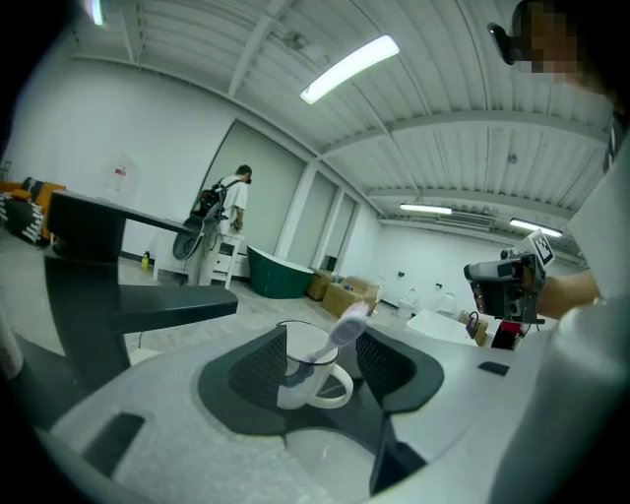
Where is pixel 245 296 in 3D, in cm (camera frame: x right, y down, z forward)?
(-104.1, 61.8, 189.9)

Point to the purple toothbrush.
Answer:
[339, 331]

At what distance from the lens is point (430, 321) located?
168.3 centimetres

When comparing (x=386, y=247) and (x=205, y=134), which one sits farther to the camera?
(x=386, y=247)

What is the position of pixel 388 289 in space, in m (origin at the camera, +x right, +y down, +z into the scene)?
(2.095, 1.166, 4.323)

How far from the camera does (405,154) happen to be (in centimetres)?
200.4

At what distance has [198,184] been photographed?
5.582 feet

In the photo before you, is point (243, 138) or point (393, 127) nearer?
point (393, 127)

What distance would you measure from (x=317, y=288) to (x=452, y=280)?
3.52 m

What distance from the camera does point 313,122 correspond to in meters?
1.99

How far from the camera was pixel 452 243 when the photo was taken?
327.0 cm

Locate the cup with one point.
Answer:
(294, 379)

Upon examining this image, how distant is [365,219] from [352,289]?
247.3 centimetres

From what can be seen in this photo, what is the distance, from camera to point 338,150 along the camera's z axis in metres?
2.29

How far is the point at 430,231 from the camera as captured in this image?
374.0cm

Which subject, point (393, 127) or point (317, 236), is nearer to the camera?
point (393, 127)

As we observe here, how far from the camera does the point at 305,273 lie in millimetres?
2447

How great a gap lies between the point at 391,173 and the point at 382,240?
2.51 metres

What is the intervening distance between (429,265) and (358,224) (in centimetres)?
231.4
